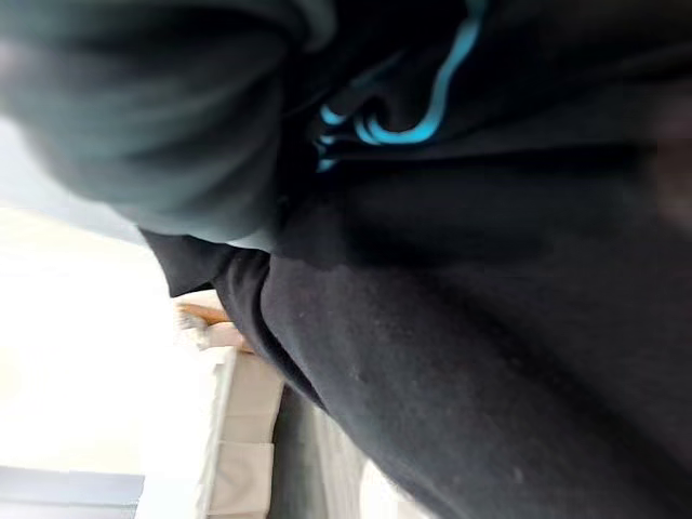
Operator: what is distance of point (x=614, y=134) to the camera
Options: 587 mm | 140 mm | 287 mm | 69 mm
Robot: 69 mm
Operator: What distance is point (x=214, y=203) from the camera at?
Options: 37 mm | 56 mm | 85 mm | 129 mm
Robot: 85 mm
Operator: Depth estimate for point (x=590, y=191), please.
Options: 72 mm | 38 mm
Robot: 72 mm
Operator: how far away is point (x=214, y=203) from point (x=614, y=134)
Options: 51 mm | 93 mm
Robot: 93 mm
